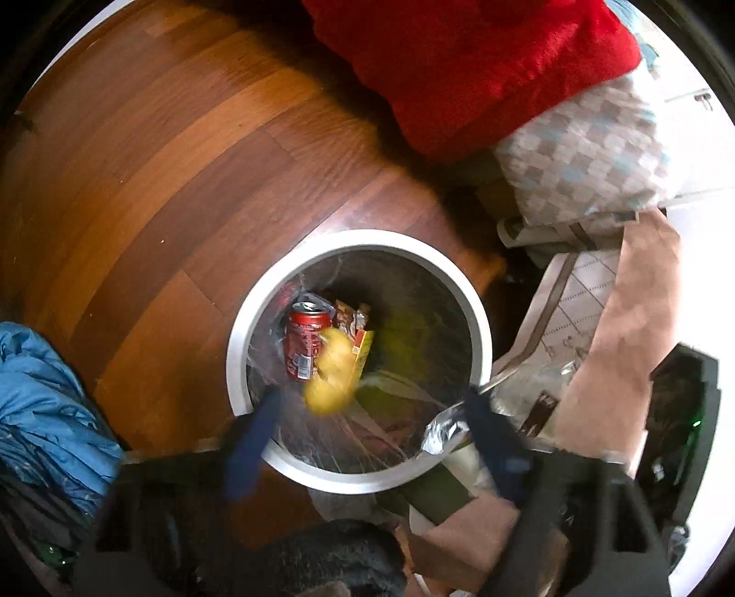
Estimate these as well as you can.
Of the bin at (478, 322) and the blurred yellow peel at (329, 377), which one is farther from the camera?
blurred yellow peel
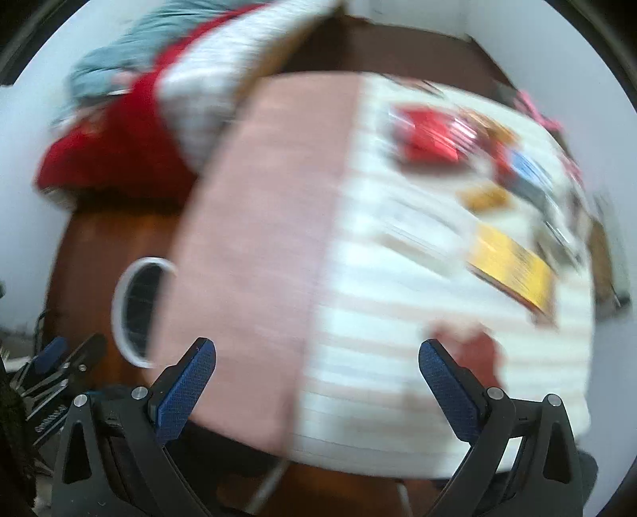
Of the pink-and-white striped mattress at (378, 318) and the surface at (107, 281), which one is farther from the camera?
surface at (107, 281)
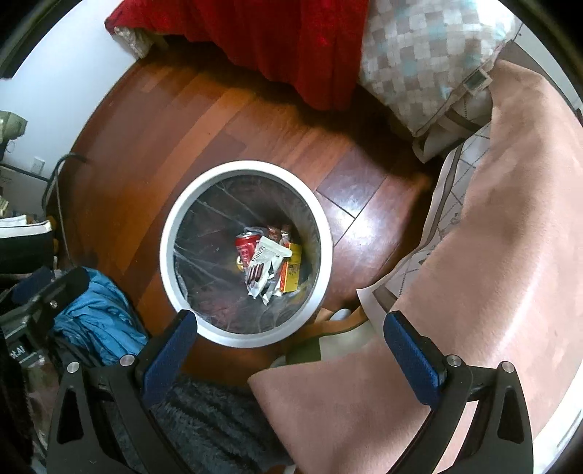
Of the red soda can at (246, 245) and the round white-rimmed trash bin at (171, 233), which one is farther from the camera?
red soda can
